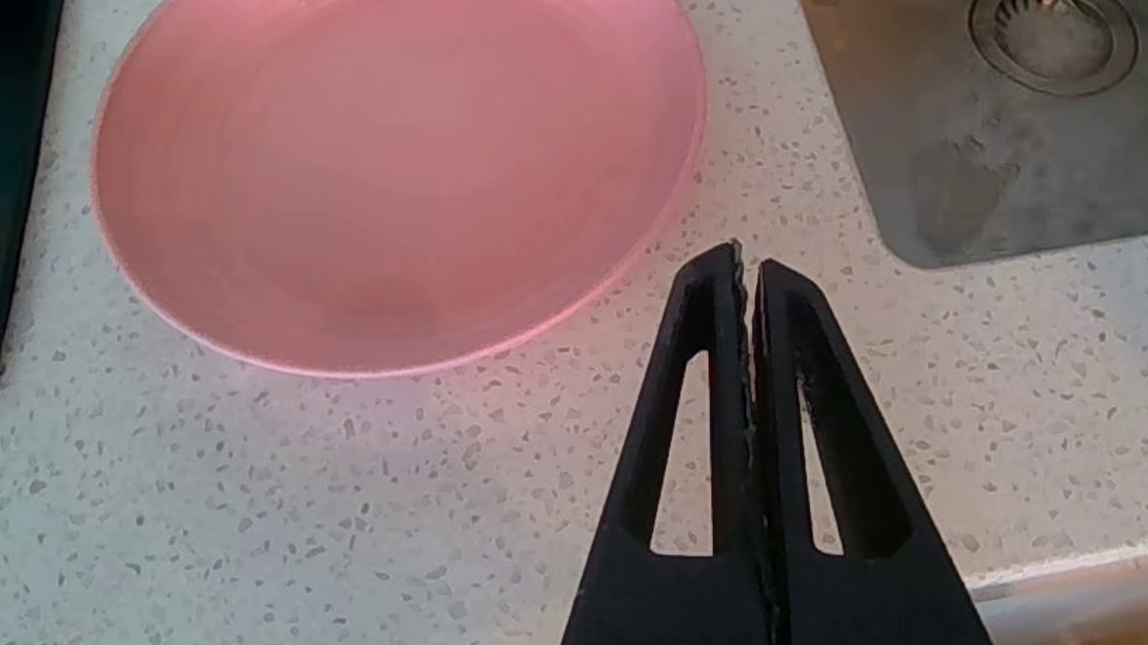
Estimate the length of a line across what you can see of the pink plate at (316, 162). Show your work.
Real span ≈ 20.4 cm
Opposite edges: (103, 233), (695, 36)
Apparent span = √((695 − 103)² + (233 − 36)²) = 624 px
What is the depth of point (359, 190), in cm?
33.1
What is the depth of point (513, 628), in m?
0.26
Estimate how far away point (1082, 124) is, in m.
0.57
